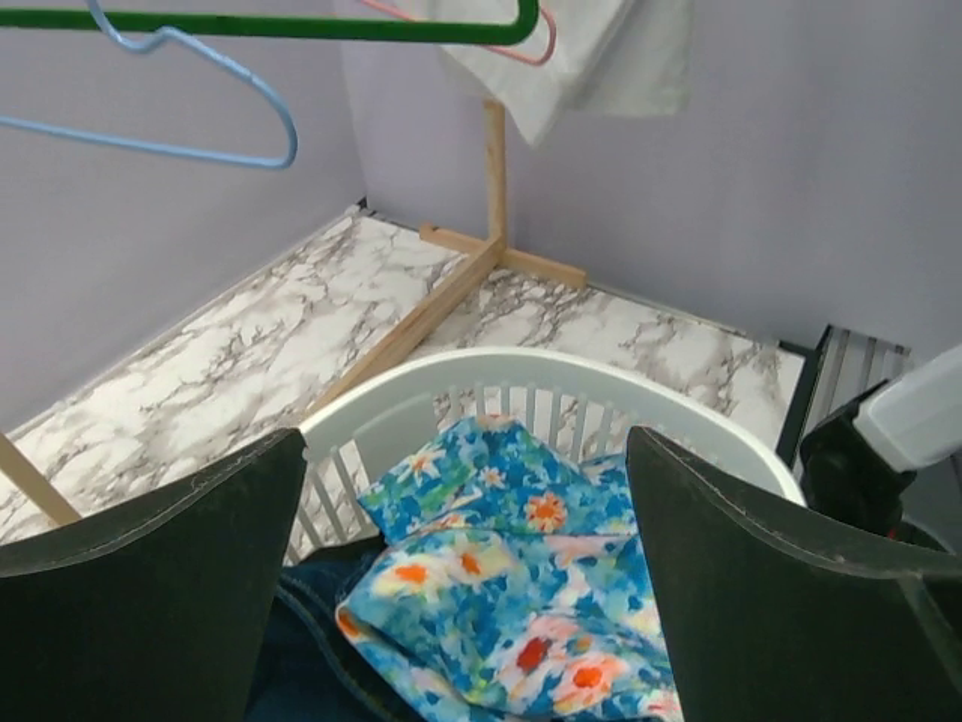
Suppose a sheet of paper hides the photo's right half. Would most of the denim at pixel column 311, row 677 be hidden? Format: JSON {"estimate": "no"}
Taking leftward in the camera view as positive, is the sideways position of the denim at pixel column 311, row 677 minus that of the gripper positive or negative? Format: JSON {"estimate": "positive"}
